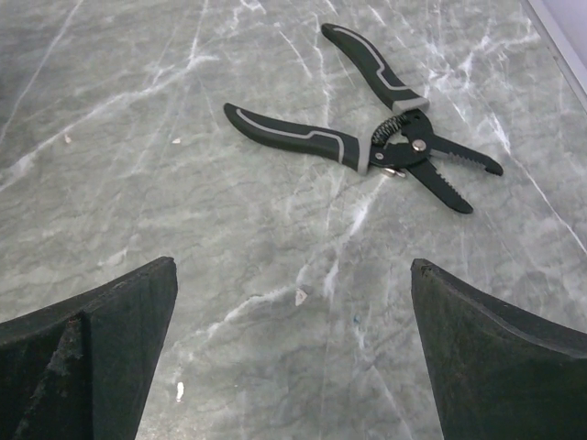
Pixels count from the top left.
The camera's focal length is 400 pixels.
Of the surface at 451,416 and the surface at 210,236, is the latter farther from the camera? Yep
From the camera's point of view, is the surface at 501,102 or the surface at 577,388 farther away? The surface at 501,102
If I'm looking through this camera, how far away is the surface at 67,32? 32.7 cm
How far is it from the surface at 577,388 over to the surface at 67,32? 39.4 cm
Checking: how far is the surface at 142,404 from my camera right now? 12.2 cm
